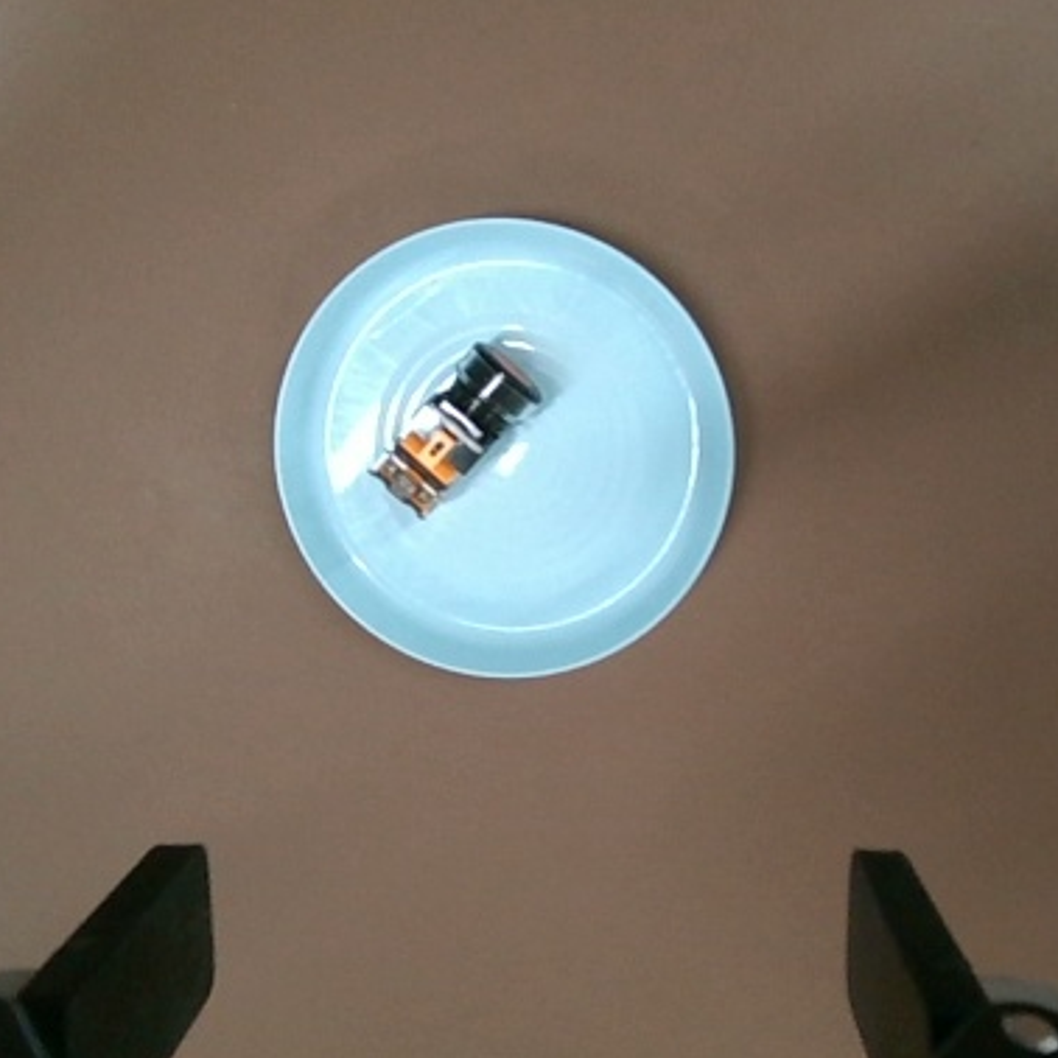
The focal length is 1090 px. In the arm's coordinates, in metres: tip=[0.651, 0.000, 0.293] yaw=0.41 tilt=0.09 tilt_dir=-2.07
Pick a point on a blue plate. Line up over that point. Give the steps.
Blue plate: pixel (580, 530)
Where the gripper would land: (622, 551)
Error right in the image ≈ -0.017 m
Error up in the image ≈ 0.009 m
Image right, in the arm's axes = (cos(yaw), sin(yaw)) = (cos(0.41), sin(0.41)) = (0.917, 0.399)
Image up, in the arm's axes = (-sin(yaw), cos(yaw)) = (-0.399, 0.917)
Move = error right × image right + error up × image up = -0.017 × (0.917, 0.399) + 0.009 × (-0.399, 0.917) = (-0.019, 0.001) m
New position = tip + move = (0.651, 0.000) + (-0.019, 0.001) = (0.632, 0.001) m
Distance to move = √((-0.019)² + 0.001²) = 0.019 m
Lined up already (within 0.02 m)? 0.019 < 0.02, so yes
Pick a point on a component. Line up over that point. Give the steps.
Component: pixel (452, 432)
Where the gripper would land: (622, 551)
Error right in the image ≈ -0.061 m
Error up in the image ≈ 0.053 m
Image right, in the arm's axes = (cos(yaw), sin(yaw)) = (cos(0.41), sin(0.41)) = (0.917, 0.399)
Image up, in the arm's axes = (-sin(yaw), cos(yaw)) = (-0.399, 0.917)
Move = error right × image right + error up × image up = -0.061 × (0.917, 0.399) + 0.053 × (-0.399, 0.917) = (-0.077, 0.024) m
New position = tip + move = (0.651, 0.000) + (-0.077, 0.024) = (0.574, 0.024) m
Distance to move = √((-0.077)² + 0.024²) = 0.081 m
Lined up already (within 0.02 m)? 0.081 ≥ 0.02, so no
